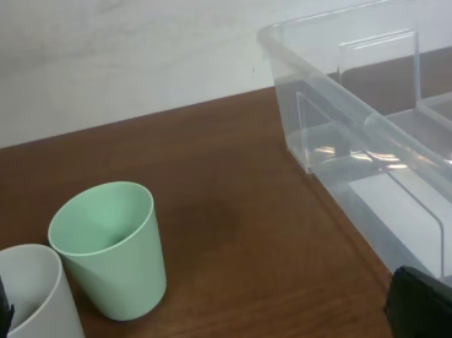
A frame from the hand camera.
Q1. To pick up the green cup, how wide is it across in m?
A1. For the green cup, the width is 0.066 meters.

Q2. Report the depth value at the green cup. Give it in m.
A2. The depth of the green cup is 0.327 meters.

Q3. Give me the longest visible dimension of the green cup. Give it in m.
A3. The longest measurement of the green cup is around 0.102 meters.

